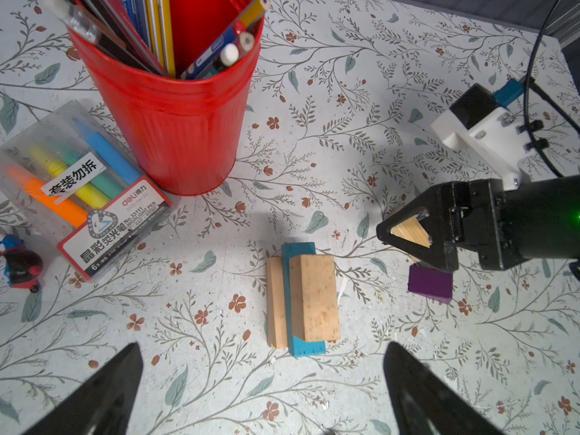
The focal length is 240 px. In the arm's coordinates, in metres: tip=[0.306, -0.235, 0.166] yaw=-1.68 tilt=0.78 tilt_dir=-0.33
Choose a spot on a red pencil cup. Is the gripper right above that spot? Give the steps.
Red pencil cup: pixel (178, 120)
Spot straight below the gripper: (226, 321)
Error right in the picture ≈ -0.042 m
Error up in the picture ≈ 0.112 m
Picture right, in the arm's axes = (cos(yaw), sin(yaw)) = (cos(-1.68), sin(-1.68)) = (-0.109, -0.994)
Picture up, in the arm's axes = (-sin(yaw), cos(yaw)) = (0.994, -0.109)
Move = error right × picture right + error up × picture up = -0.042 × (-0.109, -0.994) + 0.112 × (0.994, -0.109) = (0.116, 0.030) m
New position = tip + move = (0.306, -0.235) + (0.116, 0.030) = (0.422, -0.205) m
Distance to move = √(0.116² + 0.030²) = 0.120 m
Lined up (within 0.02 m)? 0.120 ≥ 0.02, so no
